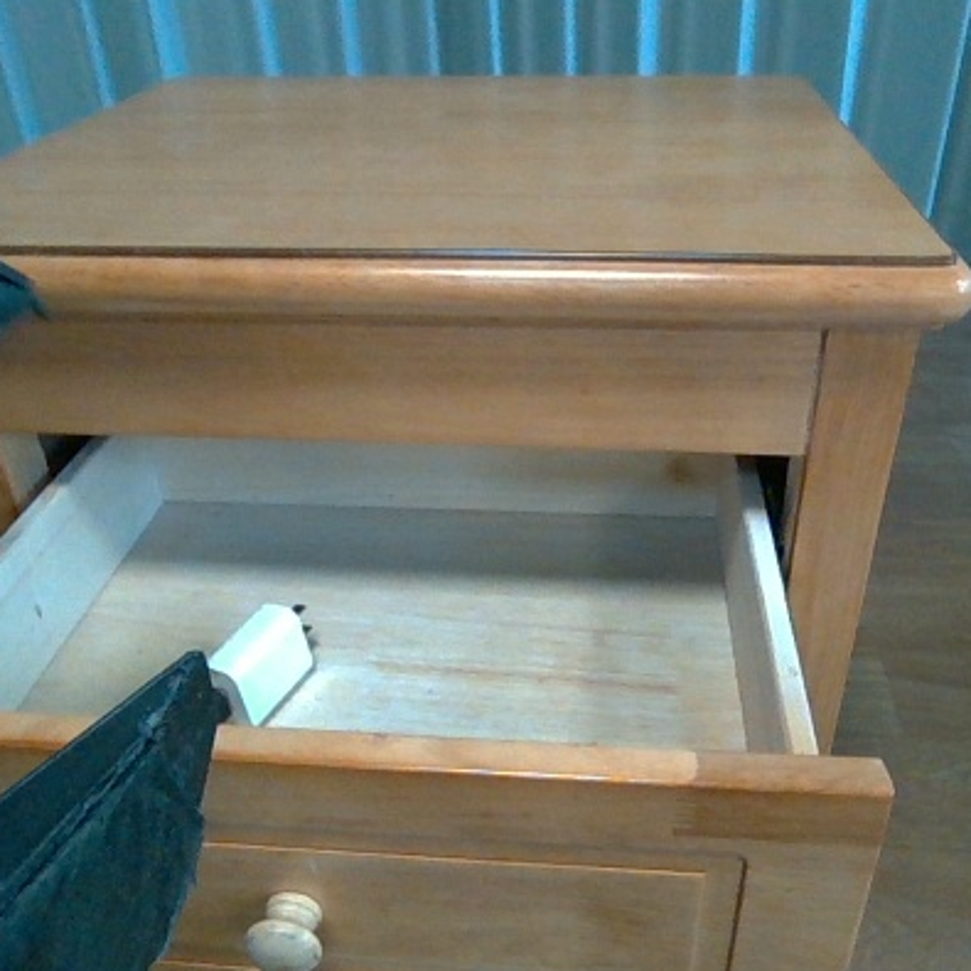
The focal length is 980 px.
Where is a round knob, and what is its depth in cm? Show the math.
Location: (281, 942)
Edges: (247, 935), (315, 935)
Apparent size = 315 − 247 = 68 px
Actual size ≈ 2.1 cm
Depth = focal length × actual size ÷ apparent size = 980 × 2.1 ÷ 68 = 30.3 cm
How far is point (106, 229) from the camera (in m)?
0.416
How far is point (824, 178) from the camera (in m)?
0.464
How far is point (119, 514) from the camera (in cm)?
52.9
